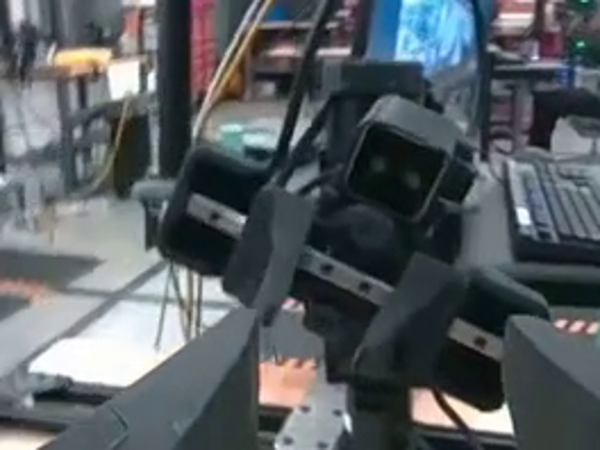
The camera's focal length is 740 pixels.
1. Pixel (121, 321) is further than pixel (53, 364) by how much? No need to be exact. Tell me briefly.
Measured from the camera, pixel (121, 321) sits behind pixel (53, 364) by 207 cm.
2. Pixel (78, 148) is further than pixel (237, 337) by how much? No need to be exact. Tell me briefly.
Measured from the camera, pixel (78, 148) sits behind pixel (237, 337) by 440 cm.
3. Pixel (153, 280) is further than pixel (273, 448) by how much? No need to be exact. Tell me briefly.
Measured from the camera, pixel (153, 280) sits behind pixel (273, 448) by 266 cm.
4. Give the 3D distance separating pixel (273, 448) and pixel (153, 280). No need to be exact. Tell me briefly.
The distance separating pixel (273, 448) and pixel (153, 280) is roughly 273 cm.
